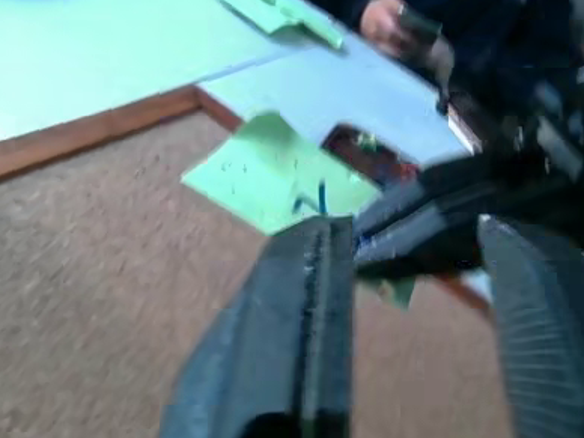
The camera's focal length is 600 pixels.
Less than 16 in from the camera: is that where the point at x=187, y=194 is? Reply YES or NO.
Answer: YES
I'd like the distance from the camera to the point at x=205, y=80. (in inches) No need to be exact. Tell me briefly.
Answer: 16 in from the camera.
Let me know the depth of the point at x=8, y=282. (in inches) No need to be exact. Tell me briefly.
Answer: Around 9 in.
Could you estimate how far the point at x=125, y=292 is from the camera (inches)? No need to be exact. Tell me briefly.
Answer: Estimated at 9 in.
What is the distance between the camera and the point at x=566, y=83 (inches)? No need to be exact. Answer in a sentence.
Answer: I'd estimate 7 in.
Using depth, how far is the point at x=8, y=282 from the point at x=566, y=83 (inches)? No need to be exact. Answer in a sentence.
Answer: I get 8 in.
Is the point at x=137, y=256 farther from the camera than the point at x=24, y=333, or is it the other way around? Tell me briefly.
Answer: Probably the point at x=137, y=256.
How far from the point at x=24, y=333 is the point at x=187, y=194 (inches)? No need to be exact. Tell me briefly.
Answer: About 5 in apart.
